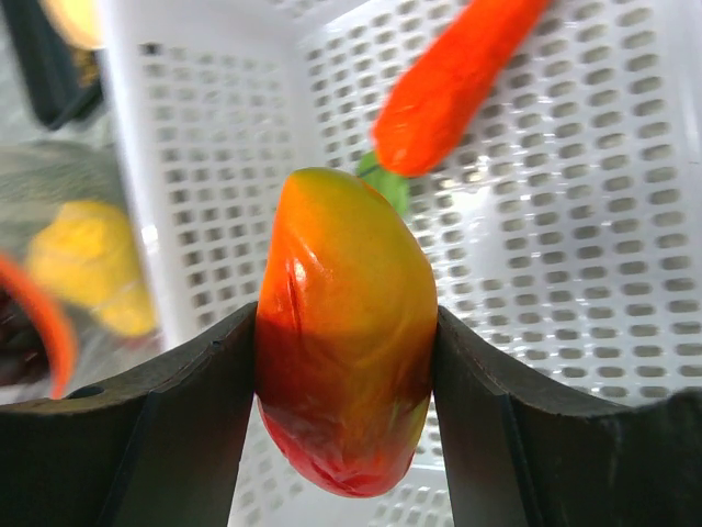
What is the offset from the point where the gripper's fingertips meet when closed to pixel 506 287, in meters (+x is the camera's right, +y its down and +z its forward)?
(0.080, -0.005, 0.070)

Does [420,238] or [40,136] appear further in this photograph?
[40,136]

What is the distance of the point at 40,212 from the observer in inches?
10.28

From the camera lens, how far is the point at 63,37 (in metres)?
0.402

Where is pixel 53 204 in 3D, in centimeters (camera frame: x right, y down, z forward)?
(-18.8, -3.5, 26.2)

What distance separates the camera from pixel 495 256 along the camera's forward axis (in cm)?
22.0

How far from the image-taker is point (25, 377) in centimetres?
26.9

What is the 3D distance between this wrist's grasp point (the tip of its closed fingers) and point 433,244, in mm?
103

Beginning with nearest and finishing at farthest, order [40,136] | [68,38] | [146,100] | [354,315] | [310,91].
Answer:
1. [354,315]
2. [146,100]
3. [310,91]
4. [68,38]
5. [40,136]

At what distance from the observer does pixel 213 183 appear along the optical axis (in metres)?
0.223

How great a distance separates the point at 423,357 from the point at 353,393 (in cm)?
2.2

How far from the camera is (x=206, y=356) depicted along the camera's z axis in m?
0.089

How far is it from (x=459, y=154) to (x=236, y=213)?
0.399ft

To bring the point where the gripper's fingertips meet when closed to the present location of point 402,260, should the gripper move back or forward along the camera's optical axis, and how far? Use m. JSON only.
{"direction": "back", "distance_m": 0.037}

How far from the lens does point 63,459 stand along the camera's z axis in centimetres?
3.6

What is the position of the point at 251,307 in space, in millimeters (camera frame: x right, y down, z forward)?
(-32, 14, 128)

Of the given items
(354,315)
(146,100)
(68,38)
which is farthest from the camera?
(68,38)

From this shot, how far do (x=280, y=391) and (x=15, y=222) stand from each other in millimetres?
250

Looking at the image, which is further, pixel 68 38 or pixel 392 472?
pixel 68 38

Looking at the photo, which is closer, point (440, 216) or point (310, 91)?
point (440, 216)

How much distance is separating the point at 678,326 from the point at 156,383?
0.205m

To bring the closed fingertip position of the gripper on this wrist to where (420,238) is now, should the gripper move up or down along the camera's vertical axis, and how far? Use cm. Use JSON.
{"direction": "up", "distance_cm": 3.1}

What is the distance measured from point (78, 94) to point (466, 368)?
46.0 cm

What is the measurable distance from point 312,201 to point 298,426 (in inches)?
2.29

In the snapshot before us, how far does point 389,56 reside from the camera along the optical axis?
23.5cm

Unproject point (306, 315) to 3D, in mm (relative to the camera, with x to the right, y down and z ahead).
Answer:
(-13, 13, 107)

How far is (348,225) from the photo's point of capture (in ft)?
0.357
